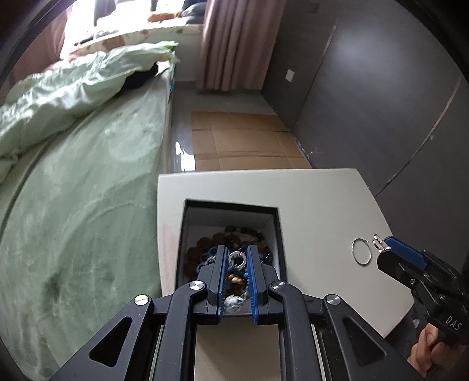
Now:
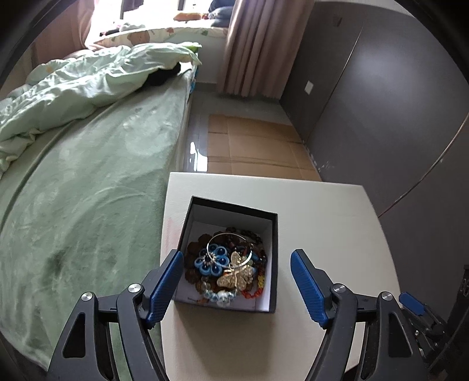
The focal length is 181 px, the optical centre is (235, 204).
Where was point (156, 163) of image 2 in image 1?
[143, 167]
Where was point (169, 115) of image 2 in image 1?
[151, 116]
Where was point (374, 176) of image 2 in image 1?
[364, 158]
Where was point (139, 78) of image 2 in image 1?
[116, 82]
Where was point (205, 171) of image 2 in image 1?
[193, 169]
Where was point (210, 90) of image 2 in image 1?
[190, 88]
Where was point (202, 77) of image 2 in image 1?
[180, 76]
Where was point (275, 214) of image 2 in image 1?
[276, 208]
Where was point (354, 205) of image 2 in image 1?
[350, 189]
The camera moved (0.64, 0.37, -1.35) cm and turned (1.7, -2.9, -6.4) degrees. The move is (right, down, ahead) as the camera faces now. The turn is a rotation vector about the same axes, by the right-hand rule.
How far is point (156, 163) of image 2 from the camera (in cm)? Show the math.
In image 1: (143, 167)
Lens distortion: too large to triangulate
Depth ~ 29.1 cm
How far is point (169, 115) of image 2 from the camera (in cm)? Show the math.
In image 1: (151, 116)
Lens distortion: too large to triangulate
Depth ~ 39.1 cm
